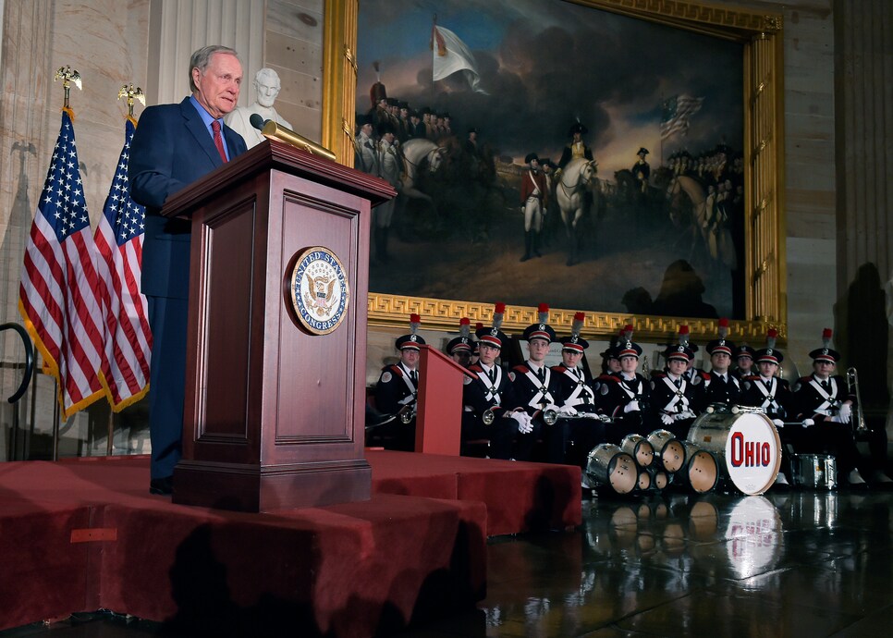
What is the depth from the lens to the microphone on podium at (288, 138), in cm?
268.2
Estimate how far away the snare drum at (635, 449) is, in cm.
712.9
